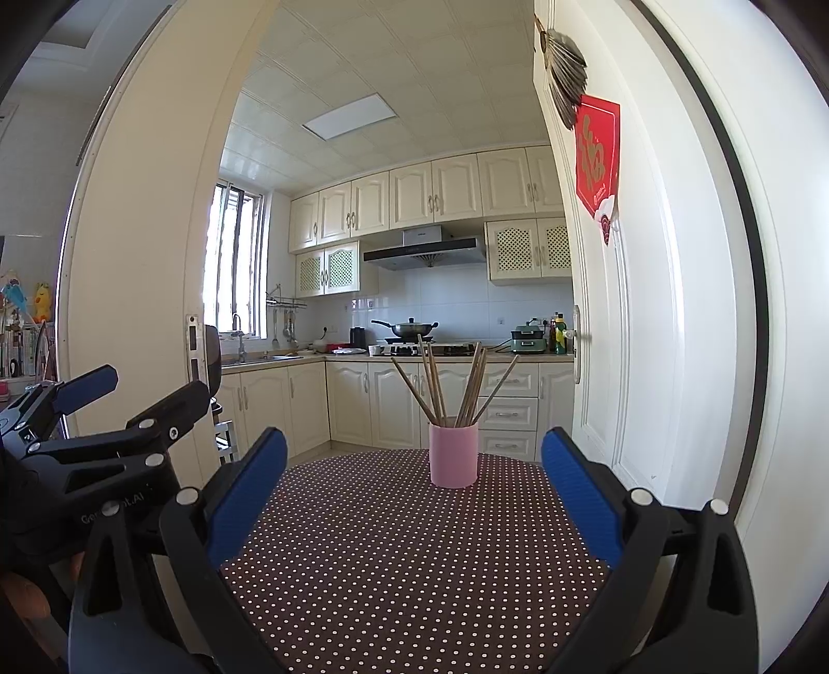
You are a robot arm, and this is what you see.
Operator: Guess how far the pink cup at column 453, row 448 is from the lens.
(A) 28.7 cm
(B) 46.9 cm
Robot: B
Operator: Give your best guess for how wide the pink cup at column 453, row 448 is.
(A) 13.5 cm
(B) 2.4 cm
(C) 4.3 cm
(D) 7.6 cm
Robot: D
